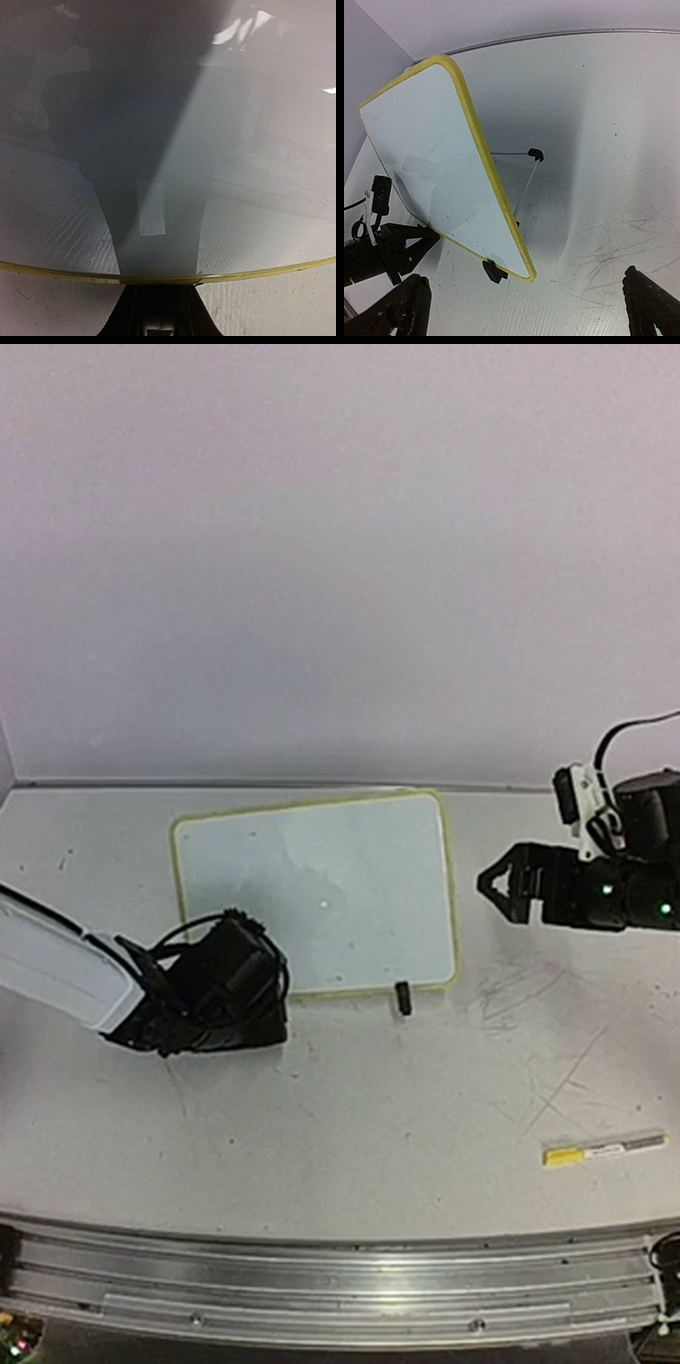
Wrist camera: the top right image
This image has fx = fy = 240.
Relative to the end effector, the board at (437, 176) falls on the left.
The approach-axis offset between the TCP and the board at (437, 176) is 13 centimetres.
